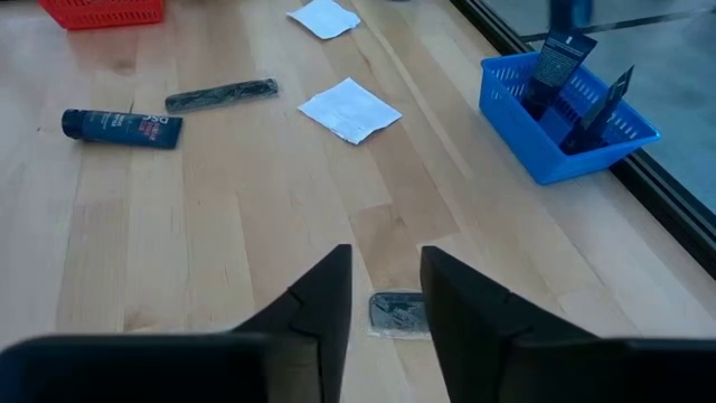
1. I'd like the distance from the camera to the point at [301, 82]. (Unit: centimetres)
44.6 centimetres
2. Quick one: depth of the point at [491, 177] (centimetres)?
37.2 centimetres
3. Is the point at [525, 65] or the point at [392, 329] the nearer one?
the point at [392, 329]
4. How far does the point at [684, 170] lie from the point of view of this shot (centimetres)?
153.7 centimetres
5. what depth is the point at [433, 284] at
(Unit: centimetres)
9.3 centimetres
